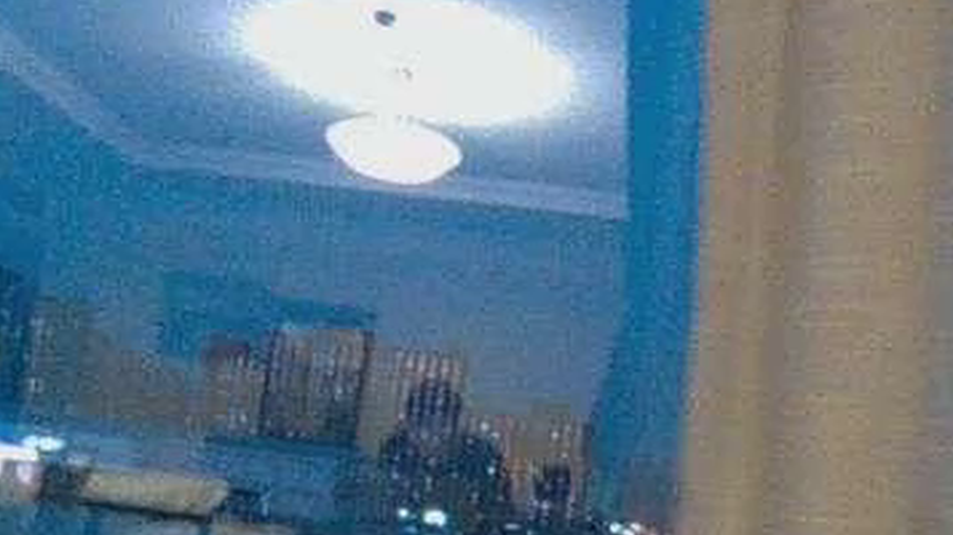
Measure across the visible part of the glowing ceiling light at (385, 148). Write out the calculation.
Physical size ≈ 7.0 cm
Edge pixels: (327, 137), (455, 162)
Apparent size = √((455 - 327)² + (162 - 137)²) = 130 px
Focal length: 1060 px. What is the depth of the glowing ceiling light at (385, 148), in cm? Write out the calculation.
Distance from the camera = focal length · physical size / apparent size = 1060 · 7.0 / 130 = 57.1 cm
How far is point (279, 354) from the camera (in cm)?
56.0
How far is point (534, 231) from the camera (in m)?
0.553
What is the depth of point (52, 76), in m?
0.574
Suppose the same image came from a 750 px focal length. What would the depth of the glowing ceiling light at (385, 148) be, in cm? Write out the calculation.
Distance from the camera = focal length · physical size / apparent size = 750 · 7.0 / 130 = 40.4 cm
